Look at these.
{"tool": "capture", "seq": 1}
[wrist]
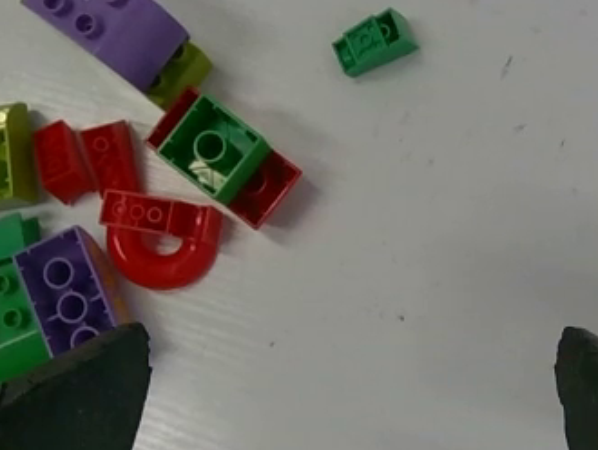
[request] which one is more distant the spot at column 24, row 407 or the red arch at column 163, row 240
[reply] I think the red arch at column 163, row 240.
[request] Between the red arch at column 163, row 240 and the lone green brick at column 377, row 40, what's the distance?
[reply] My estimate is 13.0 centimetres.
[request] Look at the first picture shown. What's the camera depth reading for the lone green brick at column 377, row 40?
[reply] Estimated at 31.3 centimetres.
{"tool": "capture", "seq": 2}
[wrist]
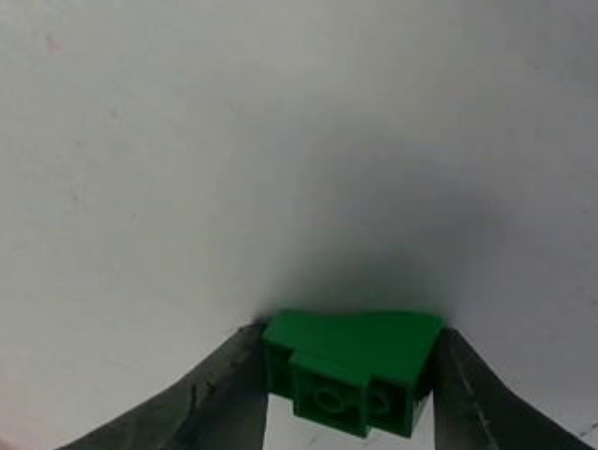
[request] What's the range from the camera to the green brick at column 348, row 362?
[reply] The camera is 13.1 centimetres from the green brick at column 348, row 362.
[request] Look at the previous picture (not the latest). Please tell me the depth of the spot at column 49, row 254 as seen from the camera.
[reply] Depth: 31.9 centimetres.
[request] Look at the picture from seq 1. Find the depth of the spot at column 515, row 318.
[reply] Maybe 30.1 centimetres.
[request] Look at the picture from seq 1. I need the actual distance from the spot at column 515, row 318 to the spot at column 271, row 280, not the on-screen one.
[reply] Just about 10.9 centimetres.
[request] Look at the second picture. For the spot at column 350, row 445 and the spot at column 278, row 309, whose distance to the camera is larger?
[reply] I'd go with the spot at column 350, row 445.
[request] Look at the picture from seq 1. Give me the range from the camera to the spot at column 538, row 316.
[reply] I'd say 29.9 centimetres.
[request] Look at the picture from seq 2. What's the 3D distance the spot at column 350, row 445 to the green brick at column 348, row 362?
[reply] Roughly 4.8 centimetres in a straight line.
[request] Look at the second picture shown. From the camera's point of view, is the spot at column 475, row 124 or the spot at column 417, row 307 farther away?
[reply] That's the spot at column 417, row 307.
